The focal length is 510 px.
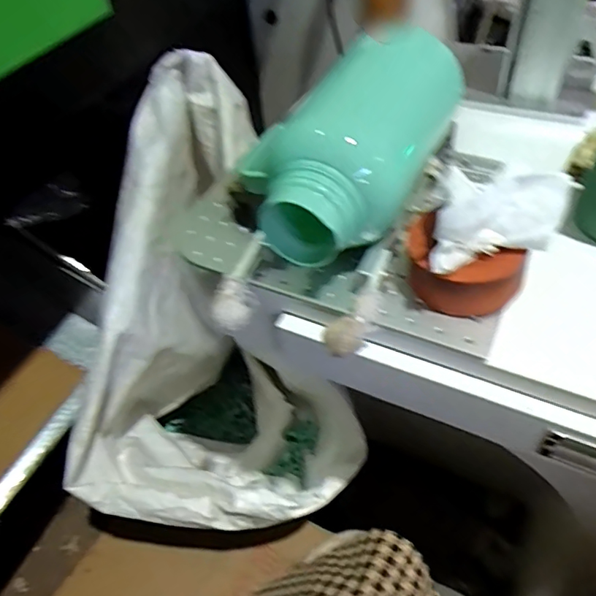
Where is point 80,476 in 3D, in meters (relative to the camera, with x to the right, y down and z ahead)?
(-0.303, 0.249, 0.716)

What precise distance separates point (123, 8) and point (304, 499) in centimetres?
69.2

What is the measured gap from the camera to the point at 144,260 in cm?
76.3

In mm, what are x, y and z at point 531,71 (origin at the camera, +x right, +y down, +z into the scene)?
(286, -277, 629)

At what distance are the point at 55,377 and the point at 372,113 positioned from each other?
747 millimetres

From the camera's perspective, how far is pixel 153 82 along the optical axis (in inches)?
33.00

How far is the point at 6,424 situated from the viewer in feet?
2.85

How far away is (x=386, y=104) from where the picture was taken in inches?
18.50

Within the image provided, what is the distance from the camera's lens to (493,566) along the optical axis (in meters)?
0.90

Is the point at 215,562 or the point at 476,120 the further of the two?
the point at 215,562

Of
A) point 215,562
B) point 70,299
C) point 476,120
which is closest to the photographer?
point 476,120

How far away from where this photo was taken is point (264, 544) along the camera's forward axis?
2.778 feet

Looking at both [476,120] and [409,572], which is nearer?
[409,572]

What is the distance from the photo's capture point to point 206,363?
0.97m

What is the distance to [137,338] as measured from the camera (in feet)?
2.48

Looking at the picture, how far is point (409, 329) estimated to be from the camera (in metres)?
0.44

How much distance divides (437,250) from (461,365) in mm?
101

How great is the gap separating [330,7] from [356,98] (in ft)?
2.94

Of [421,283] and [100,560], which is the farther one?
[100,560]

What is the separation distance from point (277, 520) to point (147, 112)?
66.7cm

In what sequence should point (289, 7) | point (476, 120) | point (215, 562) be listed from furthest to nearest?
point (289, 7) → point (215, 562) → point (476, 120)

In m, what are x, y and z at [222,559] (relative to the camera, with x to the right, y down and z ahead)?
(-0.123, 0.427, 0.838)

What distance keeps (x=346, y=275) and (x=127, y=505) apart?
0.47 meters
